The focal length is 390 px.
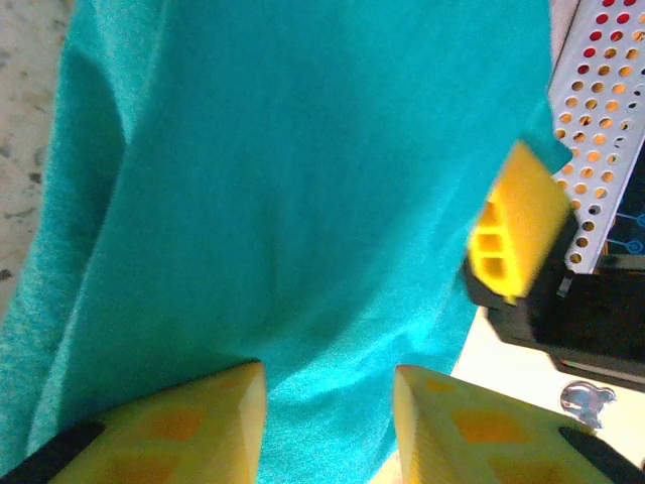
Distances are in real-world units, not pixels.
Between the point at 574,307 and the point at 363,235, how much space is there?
0.353 ft

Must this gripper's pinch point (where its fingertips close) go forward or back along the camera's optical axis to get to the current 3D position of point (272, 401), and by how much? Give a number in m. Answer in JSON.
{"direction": "forward", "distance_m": 0.024}

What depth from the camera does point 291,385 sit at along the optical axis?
117mm

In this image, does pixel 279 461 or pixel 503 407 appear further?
pixel 279 461

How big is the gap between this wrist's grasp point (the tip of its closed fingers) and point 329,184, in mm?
48

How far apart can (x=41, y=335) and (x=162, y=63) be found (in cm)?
4.9

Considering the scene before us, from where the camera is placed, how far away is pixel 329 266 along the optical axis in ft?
0.347

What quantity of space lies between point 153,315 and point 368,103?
2.64 inches

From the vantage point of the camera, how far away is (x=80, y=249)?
0.066m

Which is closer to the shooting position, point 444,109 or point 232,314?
point 232,314

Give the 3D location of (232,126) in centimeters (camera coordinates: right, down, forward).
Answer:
(-1.7, -2.2, 7.4)

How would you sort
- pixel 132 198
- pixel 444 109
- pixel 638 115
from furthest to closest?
pixel 638 115
pixel 444 109
pixel 132 198

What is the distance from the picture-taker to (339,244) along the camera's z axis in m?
0.106

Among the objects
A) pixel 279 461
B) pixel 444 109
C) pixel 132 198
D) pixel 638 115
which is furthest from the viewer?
pixel 638 115

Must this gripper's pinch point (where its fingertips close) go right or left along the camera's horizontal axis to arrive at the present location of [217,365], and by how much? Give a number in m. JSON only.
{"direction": "left", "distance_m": 0.025}

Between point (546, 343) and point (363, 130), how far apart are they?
0.117 metres

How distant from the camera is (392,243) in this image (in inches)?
4.62

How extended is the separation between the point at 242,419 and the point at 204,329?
2.1 centimetres

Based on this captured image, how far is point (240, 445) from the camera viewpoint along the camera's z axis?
0.070m

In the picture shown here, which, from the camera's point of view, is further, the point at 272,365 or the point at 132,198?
the point at 272,365

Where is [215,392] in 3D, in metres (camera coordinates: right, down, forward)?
(-0.021, 0.029, 0.075)

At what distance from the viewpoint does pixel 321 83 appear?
0.085 m

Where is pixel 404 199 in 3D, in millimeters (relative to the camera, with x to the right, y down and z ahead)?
(24, -12, 113)

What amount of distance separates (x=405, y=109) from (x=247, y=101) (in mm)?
46

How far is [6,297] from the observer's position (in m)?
0.060

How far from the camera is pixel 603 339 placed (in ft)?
0.461

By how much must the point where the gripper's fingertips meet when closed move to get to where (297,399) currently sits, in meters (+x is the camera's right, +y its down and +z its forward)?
(-0.009, 0.015, 0.030)
